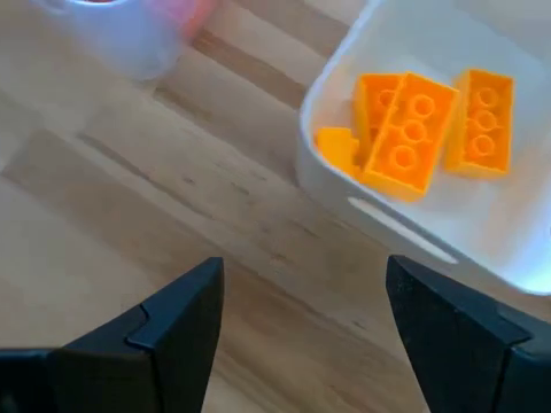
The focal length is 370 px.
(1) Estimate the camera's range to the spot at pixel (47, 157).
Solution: 22.2 centimeters
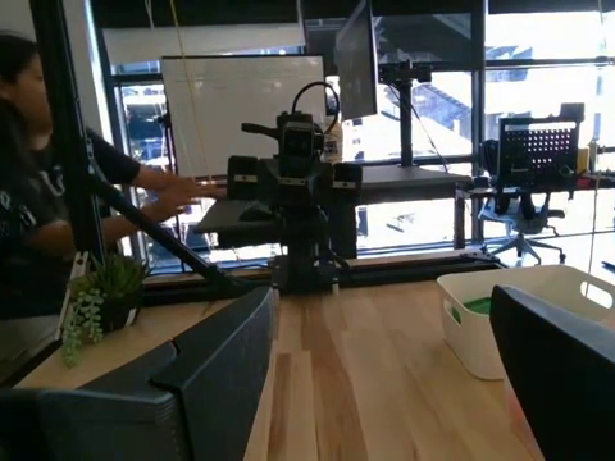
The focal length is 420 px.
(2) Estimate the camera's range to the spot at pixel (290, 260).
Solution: 78.0 centimeters
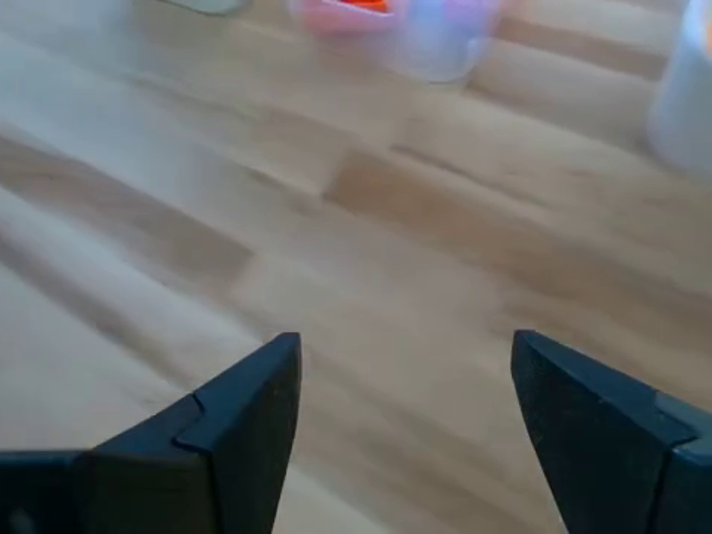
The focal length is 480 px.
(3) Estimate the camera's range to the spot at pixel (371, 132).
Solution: 28.8 centimeters
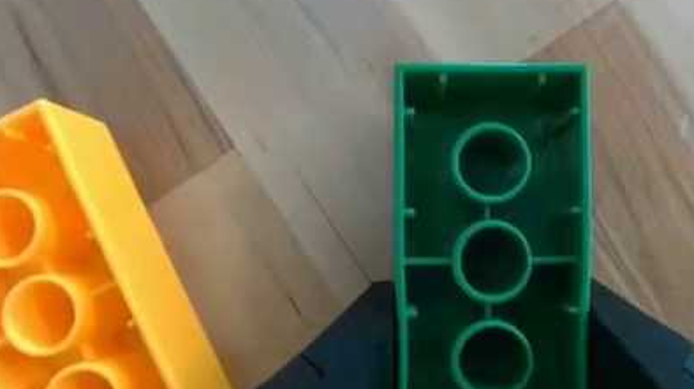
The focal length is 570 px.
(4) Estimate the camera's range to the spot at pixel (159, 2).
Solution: 12.3 centimeters
